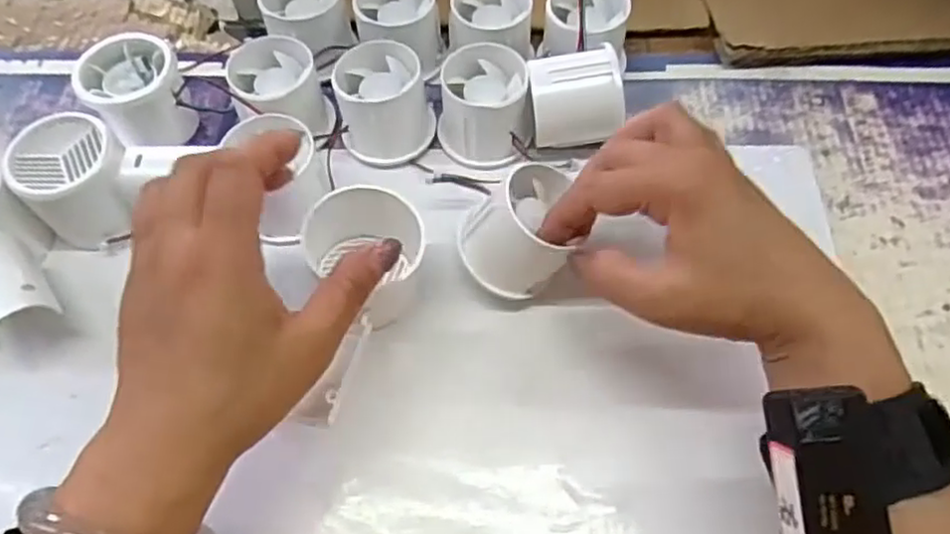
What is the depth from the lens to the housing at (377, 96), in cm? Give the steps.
Edge pixels: (383, 39), (383, 168)
Actual size across the view ≈ 7.7 cm
Size in the image = 168 - 39 = 129 px
Focal length ≈ 680 px
Distance from the camera = focal length × actual size / size in the image = 680 × 7.7 / 129 = 40.6 cm
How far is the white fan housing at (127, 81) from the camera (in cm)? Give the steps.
Edge pixels: (71, 84), (181, 84)
Actual size across the view ≈ 6.8 cm
Size in the image = 181 - 71 = 110 px
Distance from the camera = focal length × actual size / size in the image = 680 × 6.8 / 110 = 42.0 cm
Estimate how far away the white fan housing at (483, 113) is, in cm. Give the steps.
Edge pixels: (482, 42), (482, 169)
Actual size across the view ≈ 7.6 cm
Size in the image = 169 - 42 = 127 px
Distance from the camera = focal length × actual size / size in the image = 680 × 7.6 / 127 = 40.7 cm
